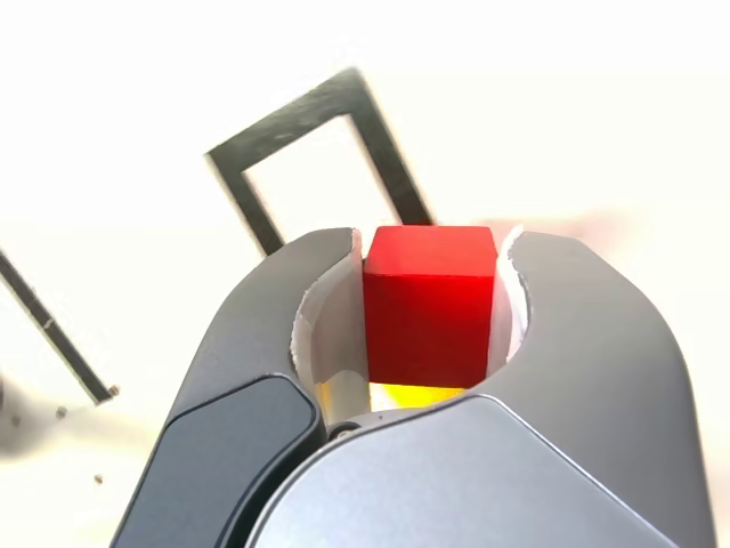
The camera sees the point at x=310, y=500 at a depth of 53mm.
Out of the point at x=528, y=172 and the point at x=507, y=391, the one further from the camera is the point at x=528, y=172.
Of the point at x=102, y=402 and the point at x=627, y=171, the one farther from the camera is the point at x=102, y=402.
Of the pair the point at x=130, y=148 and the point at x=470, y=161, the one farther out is the point at x=130, y=148.
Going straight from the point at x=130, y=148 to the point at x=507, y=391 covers 254mm.
